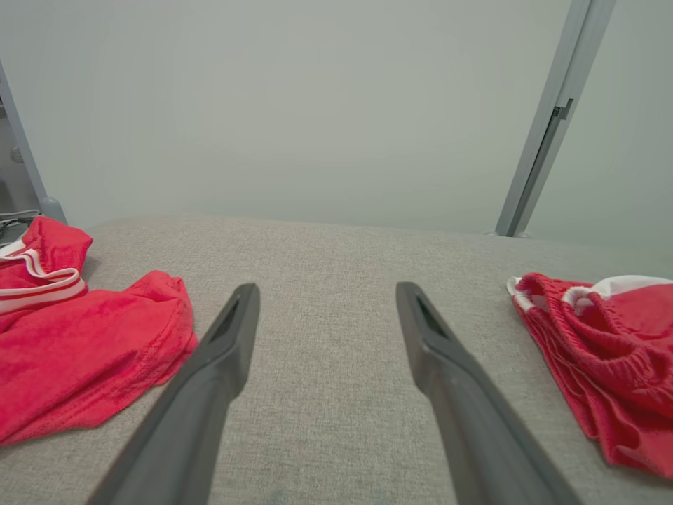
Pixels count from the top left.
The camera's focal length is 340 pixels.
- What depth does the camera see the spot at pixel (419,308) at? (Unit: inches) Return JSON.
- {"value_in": 3.6}
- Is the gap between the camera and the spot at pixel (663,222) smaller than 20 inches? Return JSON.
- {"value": false}
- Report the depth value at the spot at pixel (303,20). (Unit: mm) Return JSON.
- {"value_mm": 564}
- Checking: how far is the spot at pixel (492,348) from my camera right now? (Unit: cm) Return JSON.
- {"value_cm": 24.2}
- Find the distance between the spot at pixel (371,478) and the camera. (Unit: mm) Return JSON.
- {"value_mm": 165}
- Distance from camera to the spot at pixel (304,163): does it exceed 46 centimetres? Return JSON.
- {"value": true}
